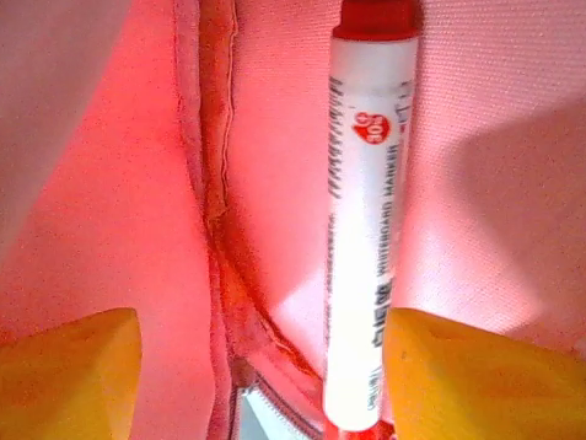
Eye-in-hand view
**What up/down adjustment of the end effector, in its own frame, centers it on the red cap @ [376, 16]?
[A] 5.7 centimeters up
[B] 5.7 centimeters down**
A

**What advance is still needed to bring the fingertips level with the red cap @ [376, 16]?
[A] 3.0 centimeters
[B] 1.6 centimeters**
B

**Does the red cap @ [376, 16] lie left or right of the jaws?
[A] left
[B] right**
B

